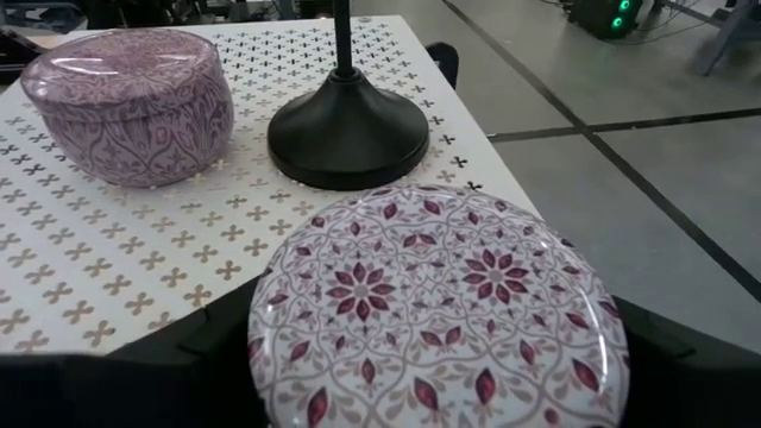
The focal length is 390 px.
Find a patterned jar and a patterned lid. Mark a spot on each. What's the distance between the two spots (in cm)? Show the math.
Patterned jar: at (127, 90), depth ~ 11.6 cm
Patterned lid: at (434, 321), depth ~ 6.4 cm
Difference across the image ~ 10.1 cm
Depth difference = 11.6 - 6.4 = 5.2 cm
Straight-line distance = sqrt(difference across the image**2 + depth difference**2) = sqrt(10.1**2 + 5.2**2) = 11.4 cm
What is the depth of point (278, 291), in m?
0.069
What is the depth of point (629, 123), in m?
2.038
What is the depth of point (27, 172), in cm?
14.9
